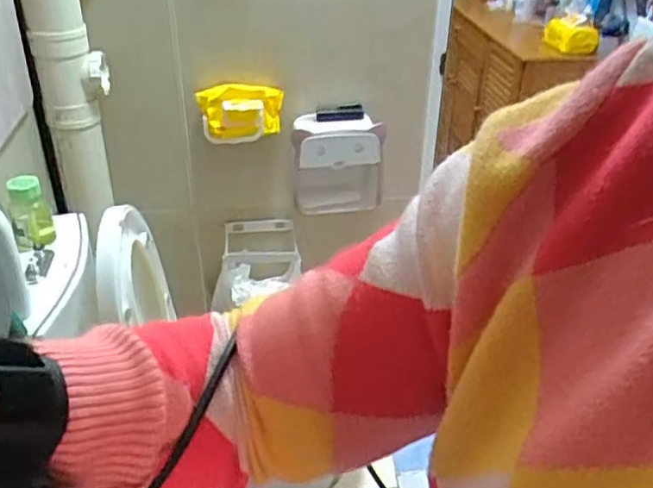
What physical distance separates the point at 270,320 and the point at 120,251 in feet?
2.688

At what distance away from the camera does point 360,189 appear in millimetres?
1530

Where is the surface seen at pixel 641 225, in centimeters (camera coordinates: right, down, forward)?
(10.5, -0.6, 21.7)

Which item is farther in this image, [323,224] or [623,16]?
[623,16]

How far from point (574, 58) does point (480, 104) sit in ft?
1.290

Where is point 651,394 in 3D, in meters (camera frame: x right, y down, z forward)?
(0.099, 0.046, 0.197)

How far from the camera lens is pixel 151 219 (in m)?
1.567

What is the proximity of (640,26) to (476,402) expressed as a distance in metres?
1.737

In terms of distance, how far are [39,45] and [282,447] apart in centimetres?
117.3

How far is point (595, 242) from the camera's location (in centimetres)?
22.5

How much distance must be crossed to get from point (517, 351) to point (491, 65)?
226.0cm

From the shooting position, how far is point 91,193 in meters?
1.461

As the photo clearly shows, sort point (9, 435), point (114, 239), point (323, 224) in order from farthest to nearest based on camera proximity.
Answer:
point (323, 224) → point (114, 239) → point (9, 435)

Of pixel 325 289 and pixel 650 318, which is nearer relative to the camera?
pixel 650 318

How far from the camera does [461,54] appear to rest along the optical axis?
2284 millimetres

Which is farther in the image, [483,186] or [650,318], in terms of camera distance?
[483,186]

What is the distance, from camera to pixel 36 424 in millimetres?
246

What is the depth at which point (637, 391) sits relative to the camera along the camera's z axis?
0.655 feet

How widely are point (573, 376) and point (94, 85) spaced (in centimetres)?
129.7

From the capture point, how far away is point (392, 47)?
152.4 cm

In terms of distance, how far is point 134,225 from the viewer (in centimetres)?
118.0

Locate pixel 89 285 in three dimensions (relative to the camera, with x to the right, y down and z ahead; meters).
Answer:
(-0.406, 0.072, 1.110)

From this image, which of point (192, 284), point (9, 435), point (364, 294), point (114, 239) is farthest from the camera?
point (192, 284)
